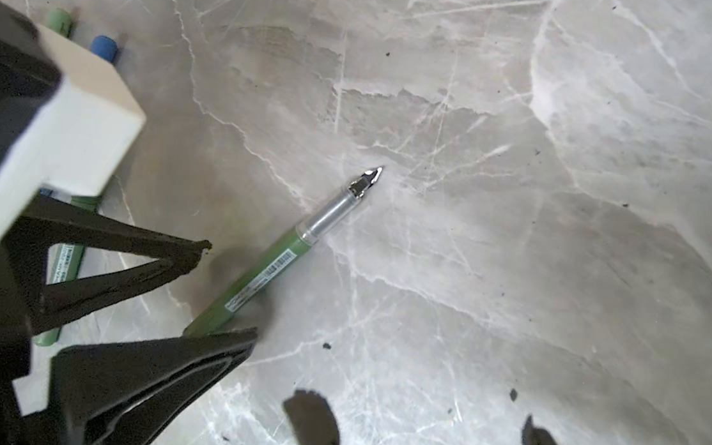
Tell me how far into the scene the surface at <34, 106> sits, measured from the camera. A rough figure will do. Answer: 10 centimeters
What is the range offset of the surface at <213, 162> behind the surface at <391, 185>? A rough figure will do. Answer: 6 centimeters
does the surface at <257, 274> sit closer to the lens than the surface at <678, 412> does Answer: no
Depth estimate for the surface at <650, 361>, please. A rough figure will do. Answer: 13 centimeters
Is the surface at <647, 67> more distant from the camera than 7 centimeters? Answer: yes
